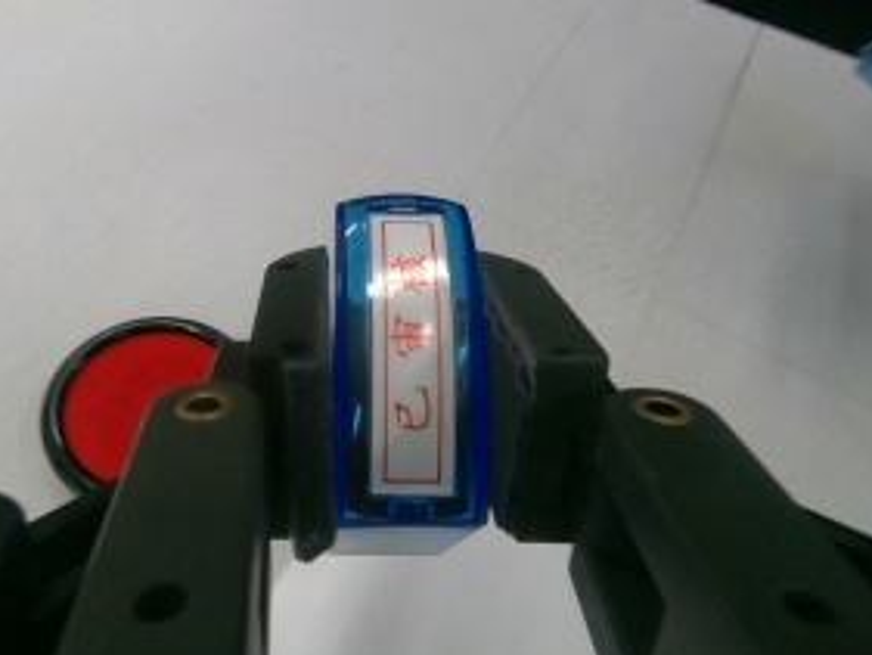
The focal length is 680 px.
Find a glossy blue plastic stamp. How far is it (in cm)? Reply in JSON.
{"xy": [408, 315], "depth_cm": 9.9}
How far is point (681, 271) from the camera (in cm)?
28.8
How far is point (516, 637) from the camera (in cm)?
20.0
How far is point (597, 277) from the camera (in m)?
0.28
